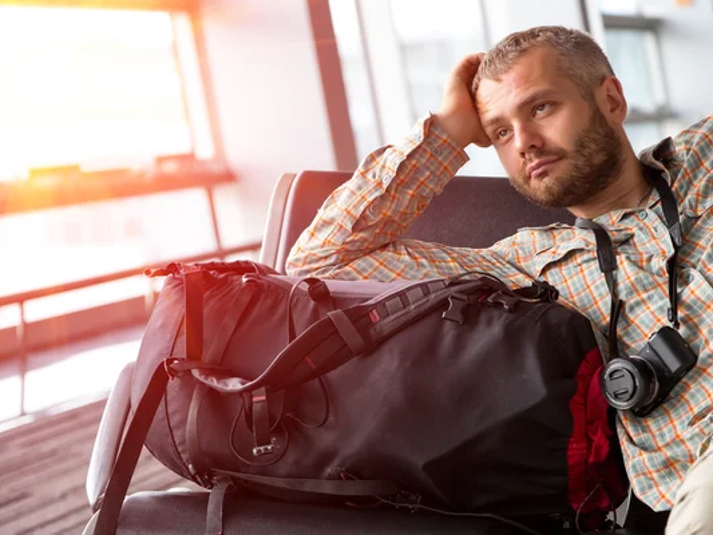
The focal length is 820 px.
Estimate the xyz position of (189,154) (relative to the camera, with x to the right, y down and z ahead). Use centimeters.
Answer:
(-132, -89, 647)

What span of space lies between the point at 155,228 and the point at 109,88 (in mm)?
1070

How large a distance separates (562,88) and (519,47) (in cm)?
10

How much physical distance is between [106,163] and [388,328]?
5258 mm

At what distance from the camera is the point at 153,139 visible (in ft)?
20.5

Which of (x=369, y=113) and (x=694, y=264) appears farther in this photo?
(x=369, y=113)

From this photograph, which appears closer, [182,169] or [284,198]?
[284,198]

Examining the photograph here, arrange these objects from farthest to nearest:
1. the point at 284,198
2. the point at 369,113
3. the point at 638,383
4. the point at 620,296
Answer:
the point at 369,113
the point at 284,198
the point at 620,296
the point at 638,383

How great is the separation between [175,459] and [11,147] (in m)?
4.87

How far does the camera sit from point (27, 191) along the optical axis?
548 centimetres

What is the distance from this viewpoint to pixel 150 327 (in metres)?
1.27

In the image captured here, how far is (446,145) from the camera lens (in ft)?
4.77

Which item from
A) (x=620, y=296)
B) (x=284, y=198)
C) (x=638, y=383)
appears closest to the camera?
(x=638, y=383)

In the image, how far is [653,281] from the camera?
1.18 m

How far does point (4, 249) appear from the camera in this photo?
5447mm

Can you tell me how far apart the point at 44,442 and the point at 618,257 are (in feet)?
8.65

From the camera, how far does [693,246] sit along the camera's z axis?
122cm

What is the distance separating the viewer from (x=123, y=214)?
603 centimetres

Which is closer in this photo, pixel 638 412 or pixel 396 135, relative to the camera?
pixel 638 412

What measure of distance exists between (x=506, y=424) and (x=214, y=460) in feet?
1.42

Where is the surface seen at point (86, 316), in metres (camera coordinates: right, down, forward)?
(-1.91, 0.34, 5.78)

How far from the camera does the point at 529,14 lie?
18.1ft

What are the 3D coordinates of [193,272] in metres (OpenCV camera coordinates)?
(-0.25, 0.01, 1.24)
